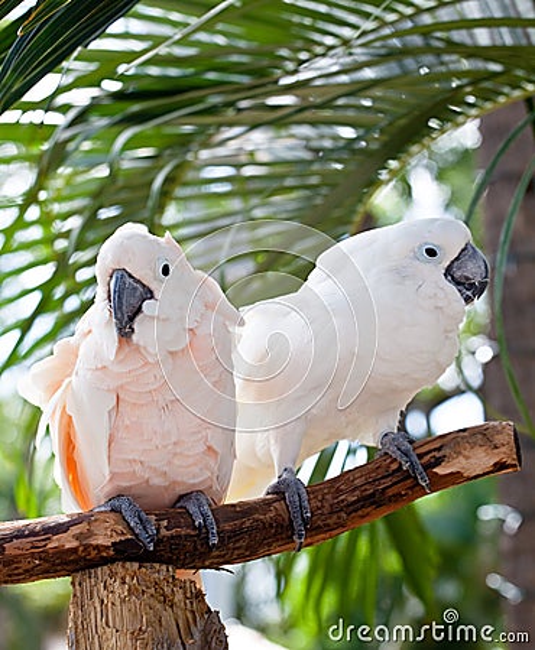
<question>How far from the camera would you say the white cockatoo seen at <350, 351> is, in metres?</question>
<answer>roughly 1.24 meters</answer>
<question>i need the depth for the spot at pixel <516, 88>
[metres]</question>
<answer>roughly 1.56 meters</answer>
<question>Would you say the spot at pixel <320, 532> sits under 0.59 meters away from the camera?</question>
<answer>nope</answer>
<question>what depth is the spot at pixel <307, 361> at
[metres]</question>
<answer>roughly 1.25 meters</answer>
